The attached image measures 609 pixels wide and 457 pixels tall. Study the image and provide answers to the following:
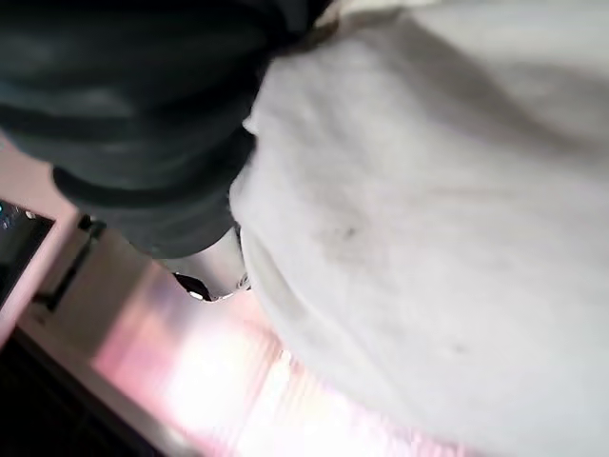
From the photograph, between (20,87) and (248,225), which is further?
(248,225)

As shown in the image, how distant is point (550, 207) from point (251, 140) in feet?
0.206

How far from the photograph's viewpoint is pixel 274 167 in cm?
6.9

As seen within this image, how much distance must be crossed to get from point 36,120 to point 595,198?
9.8 centimetres

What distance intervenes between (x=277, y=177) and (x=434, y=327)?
0.151 ft

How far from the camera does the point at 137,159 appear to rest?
6.2 centimetres

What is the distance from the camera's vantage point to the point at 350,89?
0.060 m

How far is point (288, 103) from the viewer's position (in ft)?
0.216

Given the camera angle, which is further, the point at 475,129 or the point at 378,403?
the point at 378,403

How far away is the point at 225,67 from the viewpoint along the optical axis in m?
0.062

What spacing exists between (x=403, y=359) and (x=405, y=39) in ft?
0.213

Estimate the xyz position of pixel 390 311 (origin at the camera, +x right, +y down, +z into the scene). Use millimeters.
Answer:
(21, 15, 63)

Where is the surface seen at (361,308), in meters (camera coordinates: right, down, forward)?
(0.016, 0.015, 0.066)

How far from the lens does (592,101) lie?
4.9 centimetres

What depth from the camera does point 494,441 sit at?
0.059 meters

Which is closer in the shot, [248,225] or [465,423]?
[465,423]

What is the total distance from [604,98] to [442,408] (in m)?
0.064

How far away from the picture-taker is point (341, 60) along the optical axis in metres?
0.060

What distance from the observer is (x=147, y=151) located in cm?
6.1

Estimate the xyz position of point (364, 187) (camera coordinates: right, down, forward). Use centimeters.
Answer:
(1.6, -1.2, 6.3)

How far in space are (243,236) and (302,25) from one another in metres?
0.054
